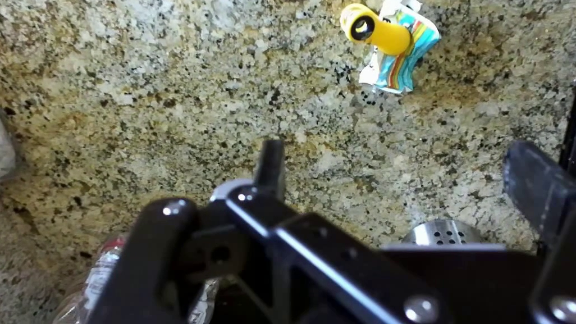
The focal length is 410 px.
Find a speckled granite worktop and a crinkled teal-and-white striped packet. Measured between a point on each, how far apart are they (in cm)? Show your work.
Speckled granite worktop: pixel (183, 60), depth ≈ 45.5 cm
Crinkled teal-and-white striped packet: pixel (400, 71), depth ≈ 43.9 cm
Gap across the image ≈ 23.6 cm
Depth gap = 45.5 - 43.9 = 1.6 cm
Total distance = √(gap across the image² + depth gap²) = √(23.6² + 1.6²) = 23.7 cm
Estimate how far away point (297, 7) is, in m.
0.42
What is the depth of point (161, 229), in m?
0.10
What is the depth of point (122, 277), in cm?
8.5
